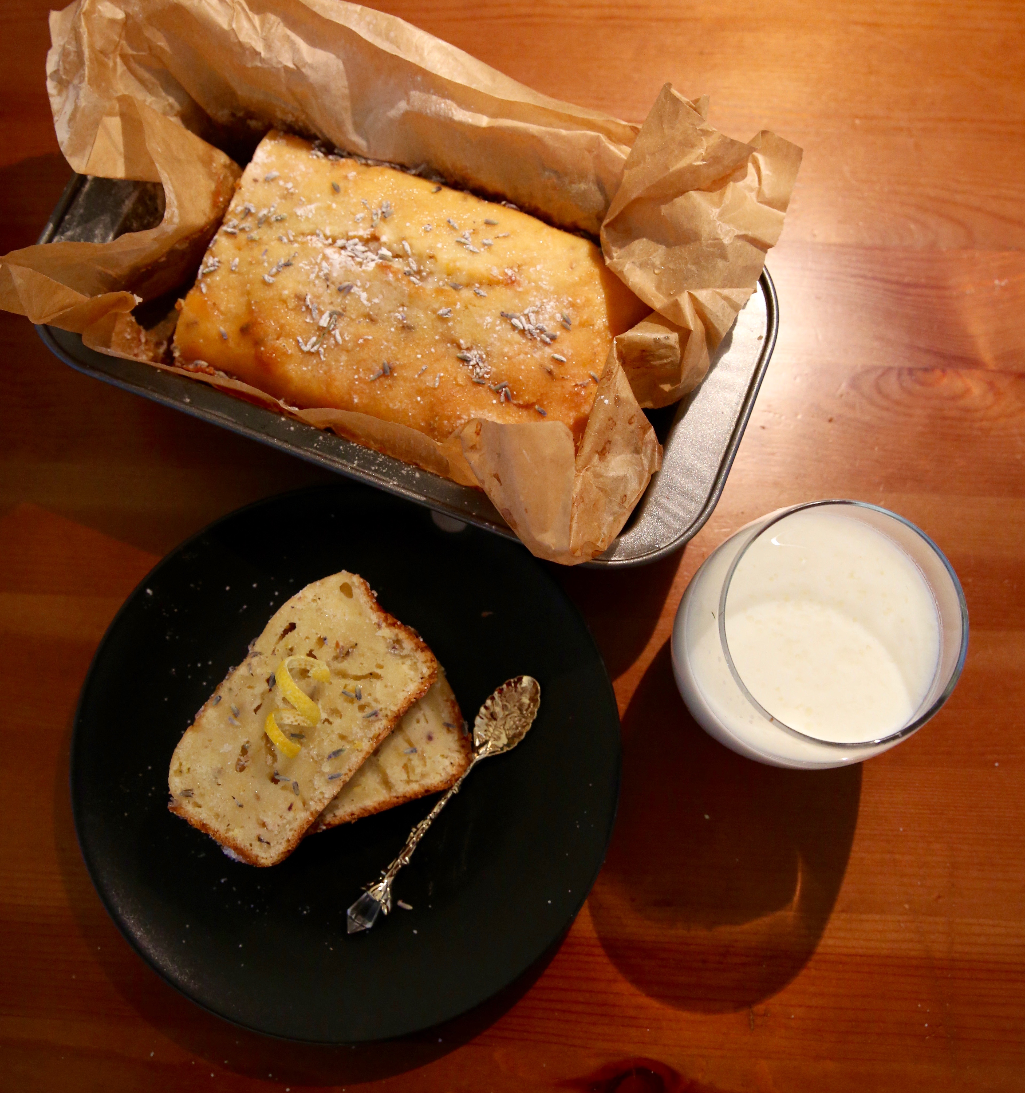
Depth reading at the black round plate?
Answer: Looking through the camera, the black round plate is about 365 mm away.
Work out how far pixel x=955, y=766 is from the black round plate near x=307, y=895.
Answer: Straight-line distance, pixel x=955, y=766 to the black round plate near x=307, y=895: 244 mm.
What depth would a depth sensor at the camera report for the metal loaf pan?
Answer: From the lens, the metal loaf pan is about 339 mm away.
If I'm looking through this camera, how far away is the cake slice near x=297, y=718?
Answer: In camera coordinates, the cake slice near x=297, y=718 has a depth of 352 mm.
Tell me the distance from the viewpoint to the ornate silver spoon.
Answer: From where the picture was taken, the ornate silver spoon is about 367 mm away.
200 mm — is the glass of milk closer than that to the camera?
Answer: no
